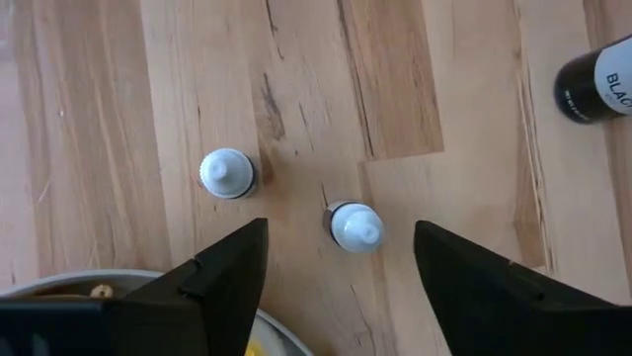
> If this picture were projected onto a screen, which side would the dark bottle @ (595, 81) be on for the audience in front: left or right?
right
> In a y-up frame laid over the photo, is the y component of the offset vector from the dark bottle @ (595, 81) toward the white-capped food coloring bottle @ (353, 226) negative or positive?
negative
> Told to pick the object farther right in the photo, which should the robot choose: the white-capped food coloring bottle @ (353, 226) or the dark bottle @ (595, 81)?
the dark bottle
